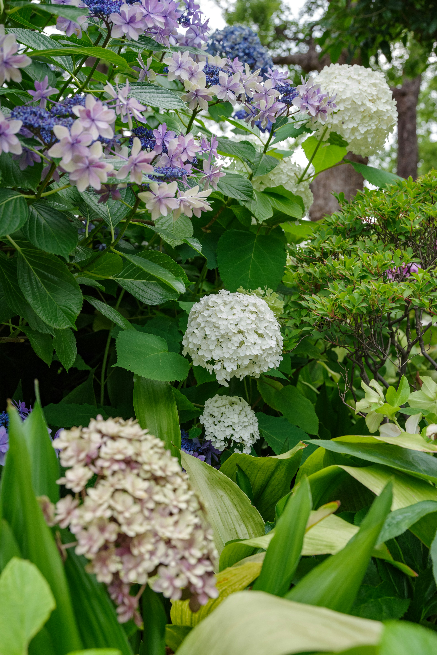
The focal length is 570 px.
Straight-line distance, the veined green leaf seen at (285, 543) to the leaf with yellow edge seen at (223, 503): twenty-four centimetres.
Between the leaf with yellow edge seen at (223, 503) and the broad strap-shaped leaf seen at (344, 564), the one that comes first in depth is the broad strap-shaped leaf.
